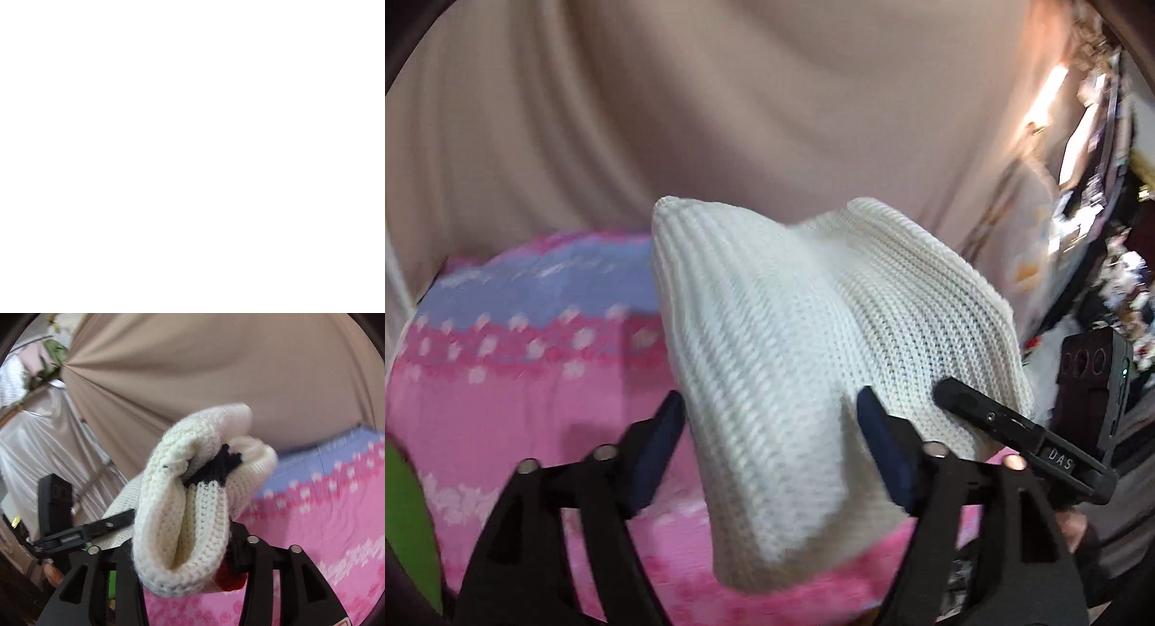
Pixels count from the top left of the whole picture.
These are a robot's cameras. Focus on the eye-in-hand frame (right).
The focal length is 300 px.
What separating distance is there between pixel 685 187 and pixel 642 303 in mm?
230

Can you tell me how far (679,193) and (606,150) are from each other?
0.170 meters

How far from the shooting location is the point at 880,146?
492 mm

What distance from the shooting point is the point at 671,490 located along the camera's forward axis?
12.41 inches

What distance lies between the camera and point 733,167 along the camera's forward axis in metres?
0.479

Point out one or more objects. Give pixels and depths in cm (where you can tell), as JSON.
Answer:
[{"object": "beige curtain", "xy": [722, 96], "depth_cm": 37.5}, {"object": "white knitted sweater", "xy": [818, 313]}, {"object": "pink rose-print bedspread", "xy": [505, 415]}]

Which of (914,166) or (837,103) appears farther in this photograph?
(914,166)

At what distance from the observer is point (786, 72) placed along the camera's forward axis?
35.7cm

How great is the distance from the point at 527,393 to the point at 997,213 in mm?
1202

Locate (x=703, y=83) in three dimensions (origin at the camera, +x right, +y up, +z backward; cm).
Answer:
(-10.2, 36.3, -35.1)

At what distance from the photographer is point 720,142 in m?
0.438

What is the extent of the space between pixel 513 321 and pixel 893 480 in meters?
0.570

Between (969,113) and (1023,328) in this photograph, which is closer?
(969,113)

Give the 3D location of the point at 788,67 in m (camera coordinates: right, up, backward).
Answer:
(0.030, 0.397, -0.352)

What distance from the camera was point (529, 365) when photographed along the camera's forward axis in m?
0.343

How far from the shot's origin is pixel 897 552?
31.3 centimetres

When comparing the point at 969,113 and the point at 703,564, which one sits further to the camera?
the point at 969,113

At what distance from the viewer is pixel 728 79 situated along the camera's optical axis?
35.3 centimetres
